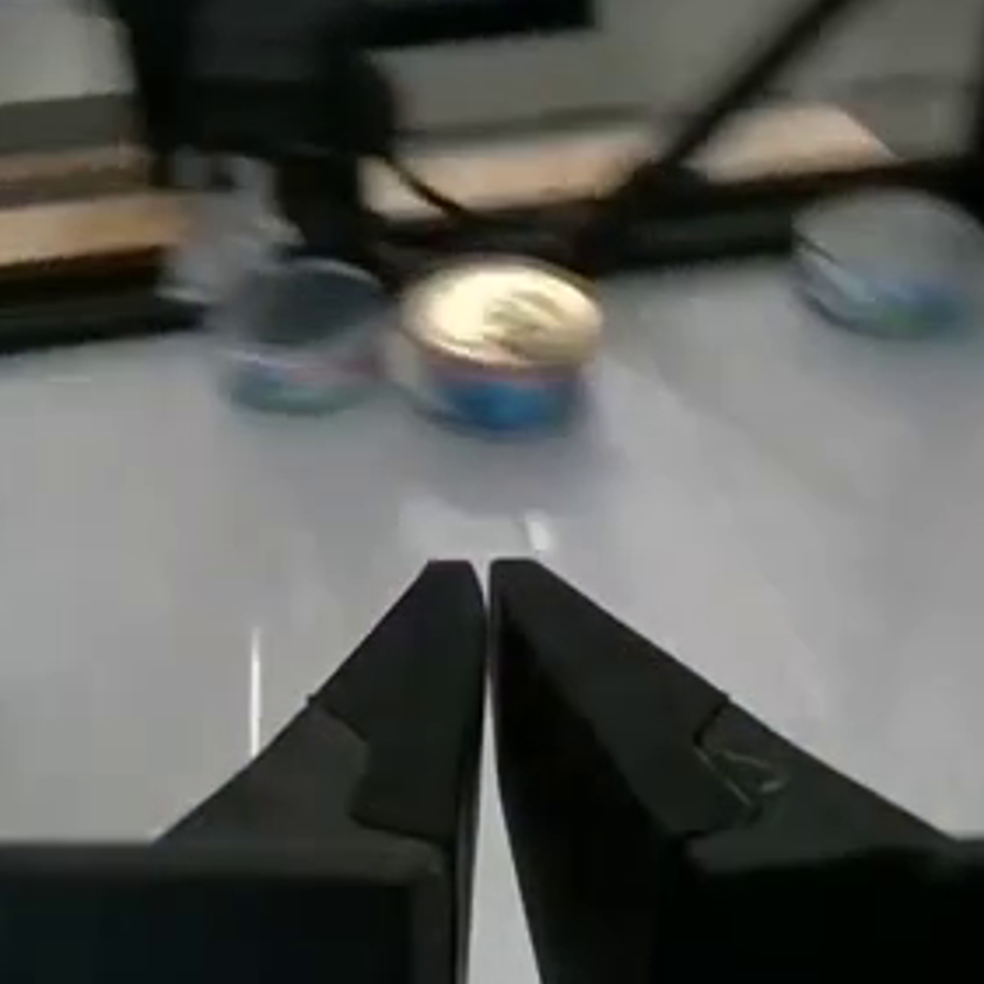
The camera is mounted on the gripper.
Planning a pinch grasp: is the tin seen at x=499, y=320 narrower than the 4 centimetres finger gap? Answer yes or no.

no

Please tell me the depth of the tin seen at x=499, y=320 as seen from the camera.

0.507 metres

